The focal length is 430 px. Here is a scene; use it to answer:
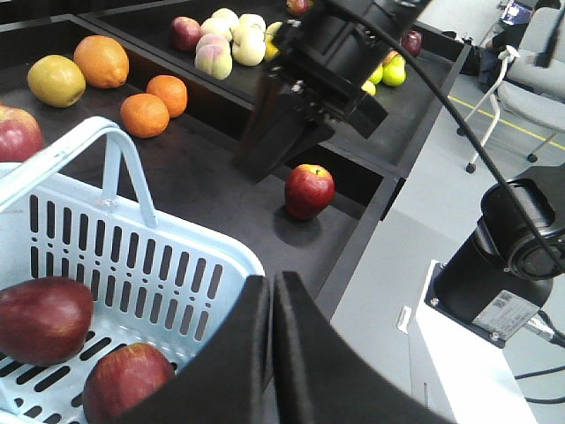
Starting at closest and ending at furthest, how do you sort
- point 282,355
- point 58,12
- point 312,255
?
point 282,355
point 312,255
point 58,12

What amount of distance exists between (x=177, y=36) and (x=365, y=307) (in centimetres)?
113.3

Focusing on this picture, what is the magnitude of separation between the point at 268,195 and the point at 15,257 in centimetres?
37.5

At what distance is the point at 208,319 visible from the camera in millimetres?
436

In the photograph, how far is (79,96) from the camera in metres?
0.747

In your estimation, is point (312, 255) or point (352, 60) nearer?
point (352, 60)

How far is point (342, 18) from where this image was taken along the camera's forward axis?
307 millimetres

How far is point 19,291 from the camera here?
40.7 cm

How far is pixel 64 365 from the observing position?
435mm

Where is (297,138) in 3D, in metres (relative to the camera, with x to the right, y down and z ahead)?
(0.023, -0.041, 0.331)

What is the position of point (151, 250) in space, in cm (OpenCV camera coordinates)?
(-11.1, 5.6, 42.6)

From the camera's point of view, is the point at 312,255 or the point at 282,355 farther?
the point at 312,255

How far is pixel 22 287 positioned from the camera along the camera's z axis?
1.345 feet

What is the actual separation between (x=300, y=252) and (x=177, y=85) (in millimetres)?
374

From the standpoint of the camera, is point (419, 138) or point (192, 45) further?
point (192, 45)

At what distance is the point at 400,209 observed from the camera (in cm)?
220.0

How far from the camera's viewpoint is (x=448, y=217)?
223.7cm

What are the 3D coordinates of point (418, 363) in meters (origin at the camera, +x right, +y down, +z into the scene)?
(0.159, 0.179, 0.464)

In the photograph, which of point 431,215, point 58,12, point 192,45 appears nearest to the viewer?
point 58,12

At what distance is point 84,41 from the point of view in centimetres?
79.3

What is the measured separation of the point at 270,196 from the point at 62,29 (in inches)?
21.16

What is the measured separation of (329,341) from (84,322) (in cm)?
38.3

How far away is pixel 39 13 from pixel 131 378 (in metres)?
0.754
